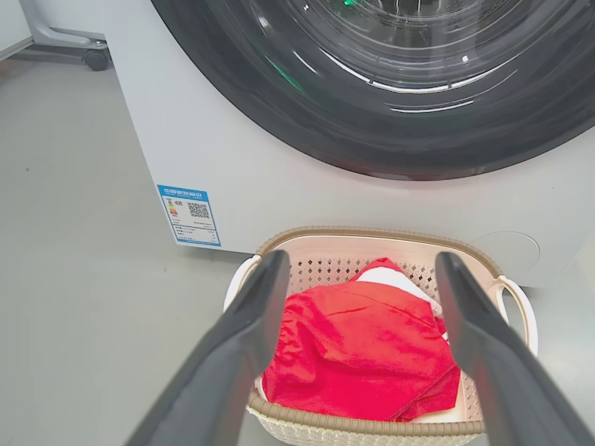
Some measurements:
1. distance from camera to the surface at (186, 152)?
The depth is 46.4 centimeters.
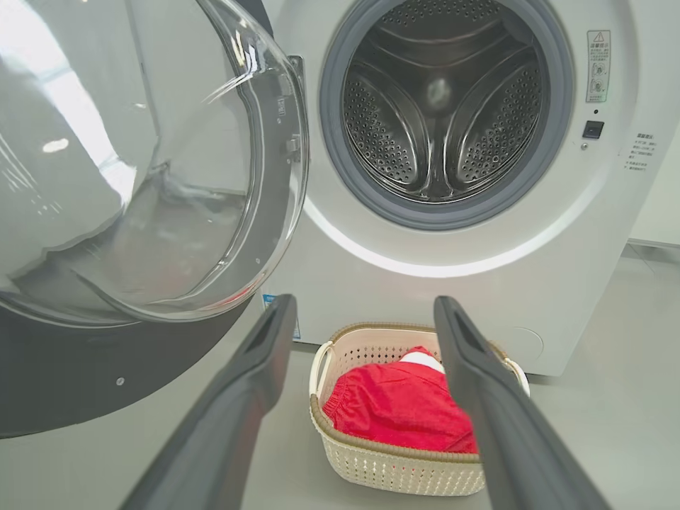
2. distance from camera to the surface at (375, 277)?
The depth is 56.9 centimeters.
